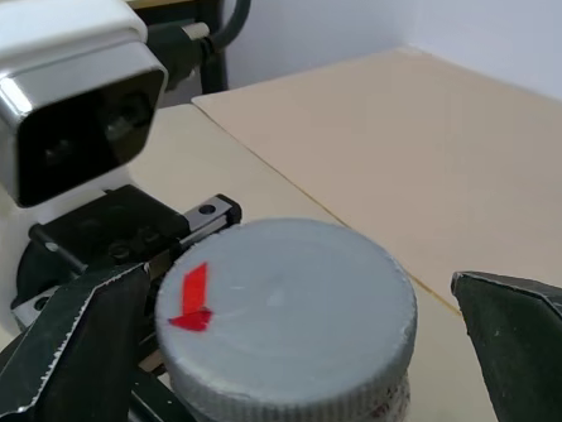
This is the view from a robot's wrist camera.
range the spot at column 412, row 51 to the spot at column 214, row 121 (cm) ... 39.5
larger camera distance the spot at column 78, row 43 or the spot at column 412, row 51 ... spot at column 412, row 51
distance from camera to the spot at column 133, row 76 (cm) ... 11.8
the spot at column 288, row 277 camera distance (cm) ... 8.8
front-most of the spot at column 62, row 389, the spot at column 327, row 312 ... spot at column 62, row 389
